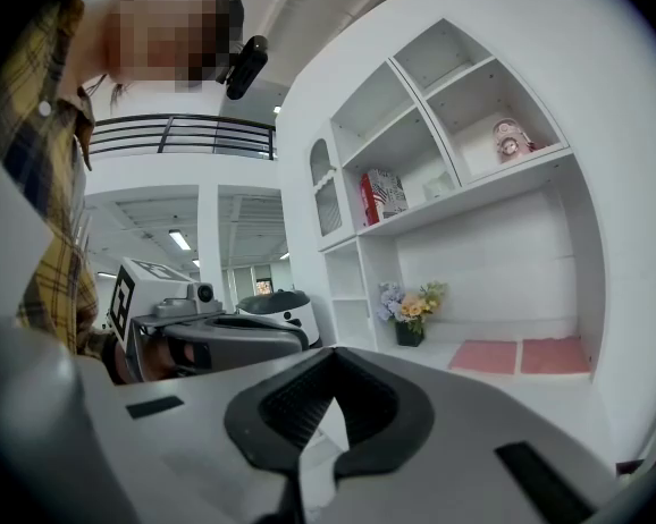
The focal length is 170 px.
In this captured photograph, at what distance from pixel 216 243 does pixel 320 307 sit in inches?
48.05

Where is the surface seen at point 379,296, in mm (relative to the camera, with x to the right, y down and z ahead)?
(205, 139, 660)

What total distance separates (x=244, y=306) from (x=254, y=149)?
2.26m

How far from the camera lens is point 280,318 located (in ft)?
3.48

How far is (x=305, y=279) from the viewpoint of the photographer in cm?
164.4

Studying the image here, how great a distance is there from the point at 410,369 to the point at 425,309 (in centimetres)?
52.5

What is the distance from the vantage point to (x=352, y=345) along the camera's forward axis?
0.77 meters

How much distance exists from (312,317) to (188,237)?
3.52 metres

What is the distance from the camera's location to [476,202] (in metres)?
0.41

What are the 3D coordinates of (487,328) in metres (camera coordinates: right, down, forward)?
(0.563, 0.241, 0.449)

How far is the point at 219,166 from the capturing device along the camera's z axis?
5.491ft

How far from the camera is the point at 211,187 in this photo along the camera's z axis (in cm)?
161.0

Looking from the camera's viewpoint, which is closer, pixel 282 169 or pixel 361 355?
pixel 361 355

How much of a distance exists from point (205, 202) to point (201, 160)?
1.799 ft

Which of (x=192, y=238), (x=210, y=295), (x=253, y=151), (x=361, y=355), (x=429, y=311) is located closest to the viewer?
(x=361, y=355)

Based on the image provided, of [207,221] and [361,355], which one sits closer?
[361,355]

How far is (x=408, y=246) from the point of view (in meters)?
0.72

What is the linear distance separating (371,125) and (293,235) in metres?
1.29

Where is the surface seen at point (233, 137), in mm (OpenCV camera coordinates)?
(-1378, -1761, 1986)

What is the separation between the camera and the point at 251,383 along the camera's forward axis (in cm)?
6.4

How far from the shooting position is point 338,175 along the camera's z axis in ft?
2.26

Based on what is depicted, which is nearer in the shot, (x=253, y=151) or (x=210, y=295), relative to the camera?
(x=210, y=295)

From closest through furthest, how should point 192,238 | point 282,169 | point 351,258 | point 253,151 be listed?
1. point 351,258
2. point 282,169
3. point 253,151
4. point 192,238
